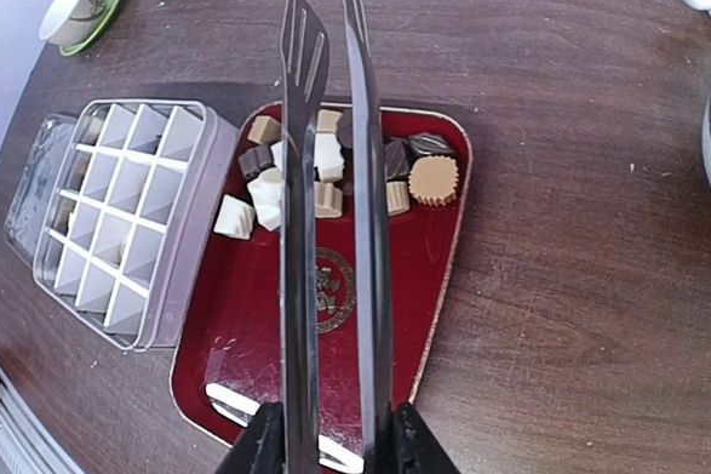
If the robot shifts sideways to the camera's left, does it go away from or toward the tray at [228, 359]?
toward

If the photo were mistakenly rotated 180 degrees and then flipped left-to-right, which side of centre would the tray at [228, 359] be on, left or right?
left

